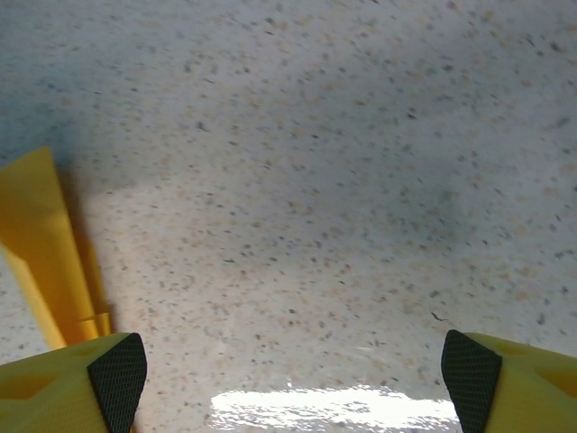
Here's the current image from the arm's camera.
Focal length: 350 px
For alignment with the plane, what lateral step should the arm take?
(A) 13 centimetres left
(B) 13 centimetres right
(A)

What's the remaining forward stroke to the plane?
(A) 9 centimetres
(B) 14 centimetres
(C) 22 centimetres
(A)

